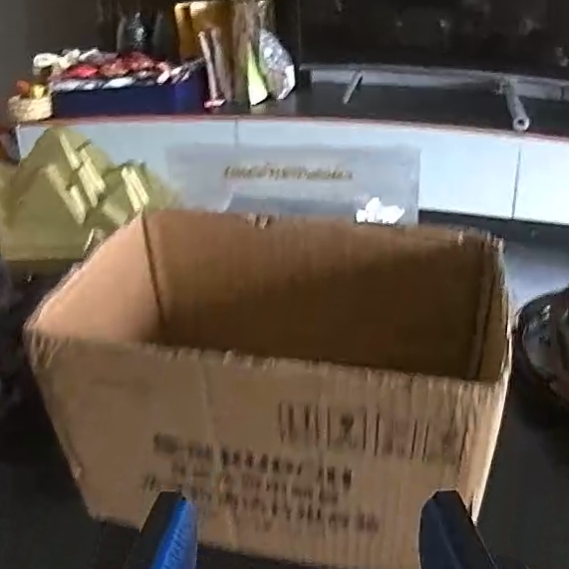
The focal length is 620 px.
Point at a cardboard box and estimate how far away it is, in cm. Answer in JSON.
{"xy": [307, 377], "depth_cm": 25.7}
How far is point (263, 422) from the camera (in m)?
0.280
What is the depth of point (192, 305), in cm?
43.8
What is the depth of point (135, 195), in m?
0.485
